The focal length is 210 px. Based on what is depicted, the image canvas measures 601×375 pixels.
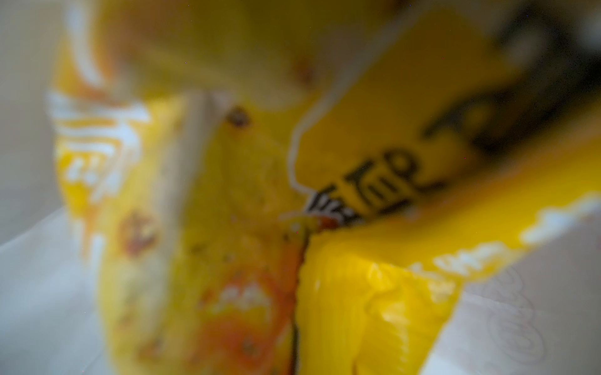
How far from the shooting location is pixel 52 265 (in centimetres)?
14.9

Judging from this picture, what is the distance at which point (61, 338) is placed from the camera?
127 mm

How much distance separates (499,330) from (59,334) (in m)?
0.274

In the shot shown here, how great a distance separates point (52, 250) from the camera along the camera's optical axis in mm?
153

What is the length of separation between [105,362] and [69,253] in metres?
0.079

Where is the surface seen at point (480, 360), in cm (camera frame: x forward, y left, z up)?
(12.5, -10.8, -9.9)

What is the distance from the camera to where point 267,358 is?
6.1cm

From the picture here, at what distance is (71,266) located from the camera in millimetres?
148

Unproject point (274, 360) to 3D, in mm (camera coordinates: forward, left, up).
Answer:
(61, 7, -48)

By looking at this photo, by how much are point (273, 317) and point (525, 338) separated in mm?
164

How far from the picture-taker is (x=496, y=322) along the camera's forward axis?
0.136 m

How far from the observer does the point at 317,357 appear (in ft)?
0.216

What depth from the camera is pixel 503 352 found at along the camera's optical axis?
0.419 feet

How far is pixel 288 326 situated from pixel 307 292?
0.57 inches

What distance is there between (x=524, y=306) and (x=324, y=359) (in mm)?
166

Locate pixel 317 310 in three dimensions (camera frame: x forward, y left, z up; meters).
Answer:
(0.076, -0.007, -0.043)

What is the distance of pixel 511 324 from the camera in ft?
0.444
